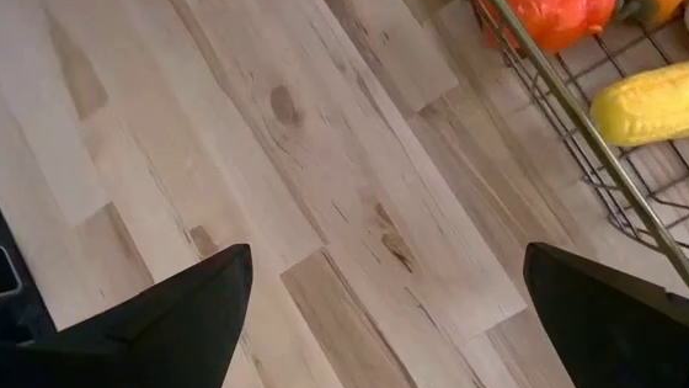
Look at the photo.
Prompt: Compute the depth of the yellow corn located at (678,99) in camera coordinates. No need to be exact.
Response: 20 centimeters.

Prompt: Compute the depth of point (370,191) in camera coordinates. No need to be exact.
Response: 28 centimeters.

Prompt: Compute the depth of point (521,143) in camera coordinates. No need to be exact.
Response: 26 centimeters.

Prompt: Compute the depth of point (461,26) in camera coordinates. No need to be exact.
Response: 27 centimeters.

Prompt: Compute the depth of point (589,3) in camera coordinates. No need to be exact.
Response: 20 centimeters.

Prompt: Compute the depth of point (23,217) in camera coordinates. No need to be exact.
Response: 34 centimeters.

